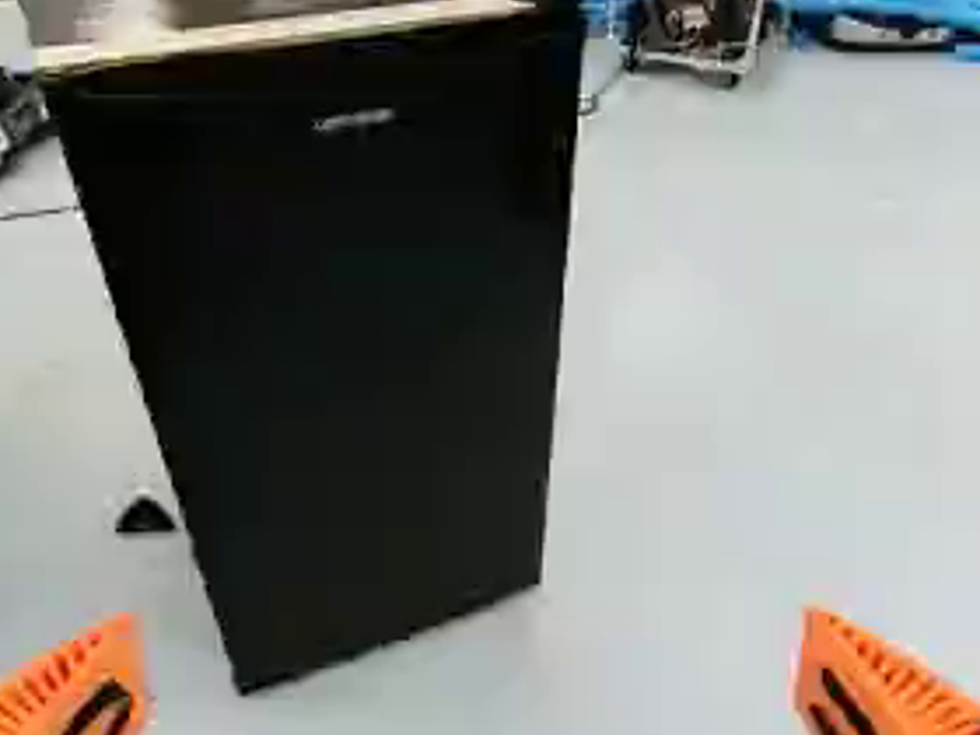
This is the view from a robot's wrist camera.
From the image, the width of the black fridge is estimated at 43.7 centimetres.
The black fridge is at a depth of 81.9 centimetres.
